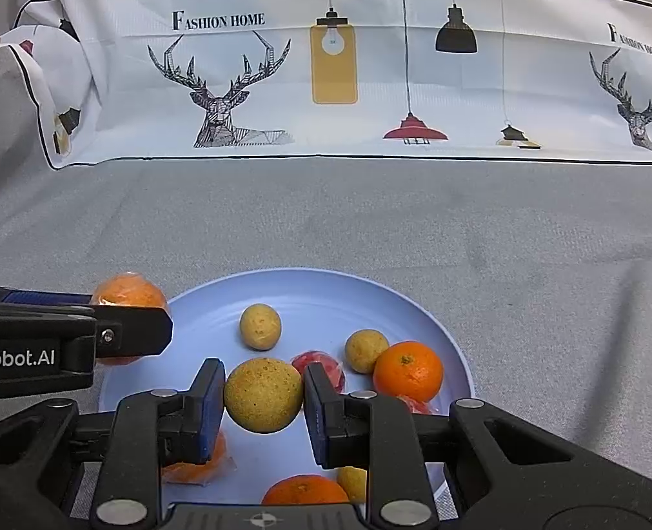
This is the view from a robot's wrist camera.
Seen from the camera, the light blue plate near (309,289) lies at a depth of 324 millimeters.
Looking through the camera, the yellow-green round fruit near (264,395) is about 126 millimeters away.
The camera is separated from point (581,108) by 606 millimeters.
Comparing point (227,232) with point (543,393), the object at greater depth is point (227,232).
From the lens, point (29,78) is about 457 millimeters away.
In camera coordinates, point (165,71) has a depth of 594 millimeters.
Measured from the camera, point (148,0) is 565 millimeters away.
